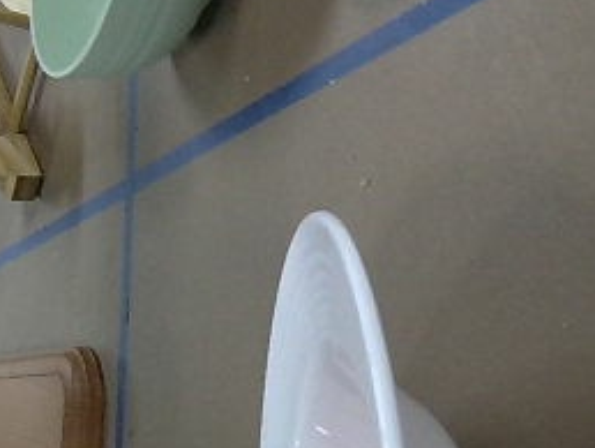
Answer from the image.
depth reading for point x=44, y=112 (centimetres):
67.8
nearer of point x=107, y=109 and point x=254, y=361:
point x=254, y=361
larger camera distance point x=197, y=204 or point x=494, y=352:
point x=197, y=204
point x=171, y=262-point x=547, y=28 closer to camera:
point x=547, y=28
